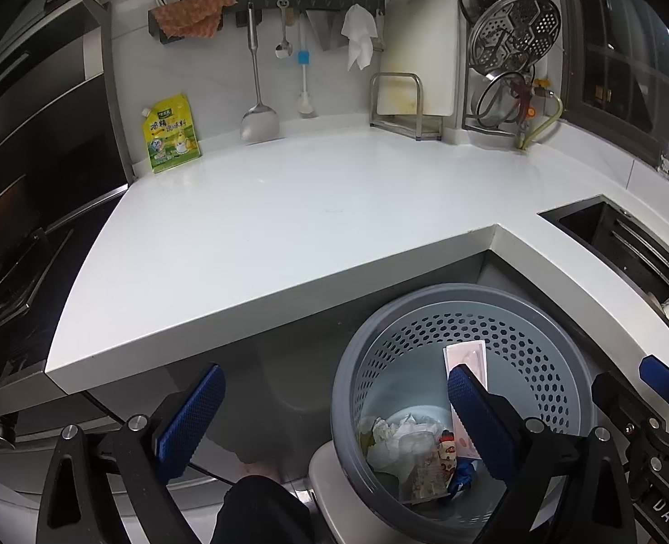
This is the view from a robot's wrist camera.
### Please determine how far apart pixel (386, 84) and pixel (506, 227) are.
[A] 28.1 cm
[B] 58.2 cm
[B]

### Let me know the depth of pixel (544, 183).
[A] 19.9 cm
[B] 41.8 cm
[B]

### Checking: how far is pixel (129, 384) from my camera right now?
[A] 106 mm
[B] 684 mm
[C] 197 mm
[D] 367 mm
[C]

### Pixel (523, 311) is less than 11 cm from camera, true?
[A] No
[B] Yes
[A]

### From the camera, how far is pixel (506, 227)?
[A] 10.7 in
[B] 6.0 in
[A]

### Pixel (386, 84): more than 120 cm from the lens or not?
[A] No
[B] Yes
[A]

